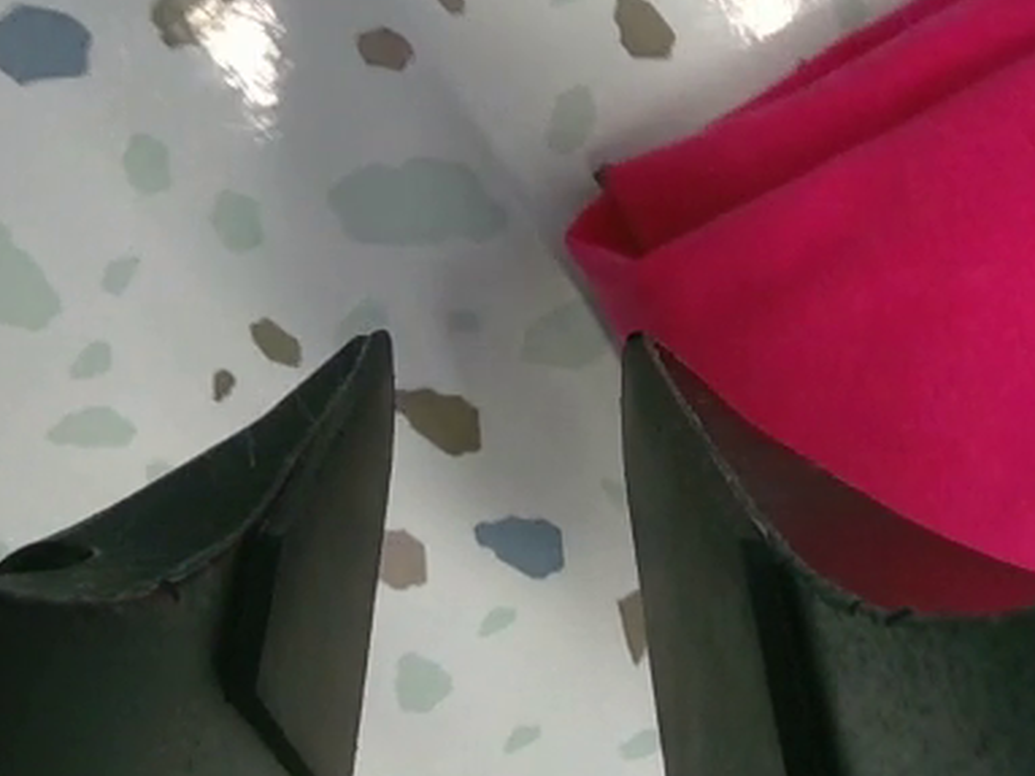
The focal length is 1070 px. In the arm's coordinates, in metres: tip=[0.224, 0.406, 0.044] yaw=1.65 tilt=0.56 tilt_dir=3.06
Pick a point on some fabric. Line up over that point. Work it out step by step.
Fabric: at (1017, 258)
Going straight down, the gripper lands at: (487, 282)
Offset right in the image ≈ 0.072 m
Offset up in the image ≈ 0.013 m
Image right, in the arm's axes = (cos(yaw), sin(yaw)) = (cos(1.65), sin(1.65)) = (-0.079, 0.997)
Image up, in the arm's axes = (-sin(yaw), cos(yaw)) = (-0.997, -0.079)
Move = offset right * image right + offset up * image up = 0.072 * (-0.079, 0.997) + 0.013 * (-0.997, -0.079) = (-0.019, 0.071) m
New position = tip + move = (0.224, 0.406) + (-0.019, 0.071) = (0.205, 0.477) m
Distance to move = sqrt((-0.019)^2 + 0.071^2) = 0.073 m
Already lined up (within 0.02 m)? 0.073 >= 0.02, so no
